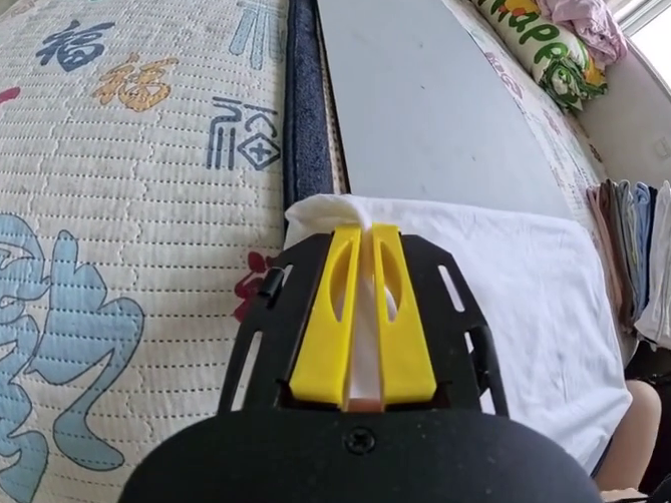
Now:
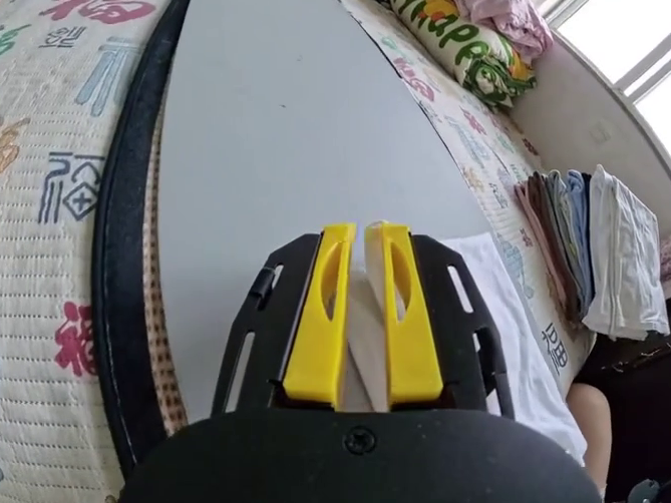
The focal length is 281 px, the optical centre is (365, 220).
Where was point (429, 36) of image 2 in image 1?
[509, 31]
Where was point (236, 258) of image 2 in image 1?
[416, 222]
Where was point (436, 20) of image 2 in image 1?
[517, 16]
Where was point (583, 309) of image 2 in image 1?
[636, 314]
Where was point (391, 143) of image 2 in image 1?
[503, 137]
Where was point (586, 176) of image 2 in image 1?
[652, 190]
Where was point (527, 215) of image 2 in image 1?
[596, 219]
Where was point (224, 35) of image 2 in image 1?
[355, 13]
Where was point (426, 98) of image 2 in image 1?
[516, 95]
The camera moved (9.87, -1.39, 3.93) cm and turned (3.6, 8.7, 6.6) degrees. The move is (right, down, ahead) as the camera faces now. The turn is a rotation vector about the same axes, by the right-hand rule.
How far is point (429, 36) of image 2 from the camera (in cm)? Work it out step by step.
Match in image 1: (509, 31)
Lens distortion: too large to triangulate
Depth ~ 110.3 cm
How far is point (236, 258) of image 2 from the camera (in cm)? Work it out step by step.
Match in image 1: (416, 222)
Lens distortion: too large to triangulate
Depth ~ 18.7 cm
